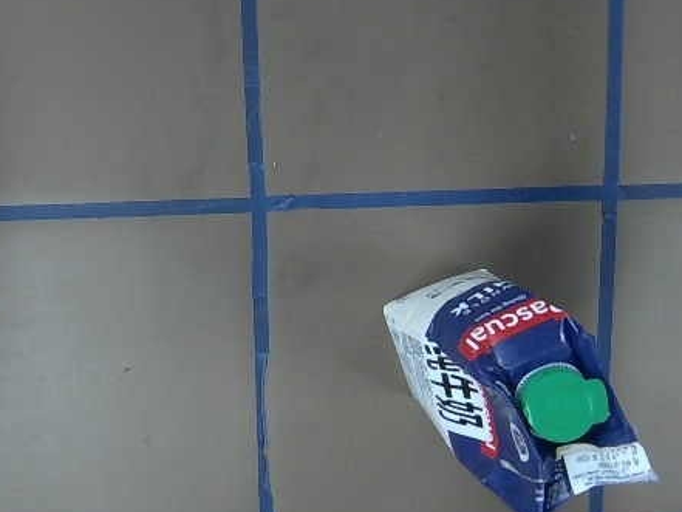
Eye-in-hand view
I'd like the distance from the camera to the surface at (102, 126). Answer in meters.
Somewhere near 0.461 meters.
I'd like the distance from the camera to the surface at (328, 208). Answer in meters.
Somewhere near 0.483 meters.
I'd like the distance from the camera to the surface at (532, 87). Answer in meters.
Somewhere near 0.486 meters.
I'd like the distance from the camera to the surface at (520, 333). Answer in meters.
Somewhere near 0.329 meters.
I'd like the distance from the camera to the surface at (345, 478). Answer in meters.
Somewhere near 0.507 meters.
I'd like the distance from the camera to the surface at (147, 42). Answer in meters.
Somewhere near 0.458 meters.
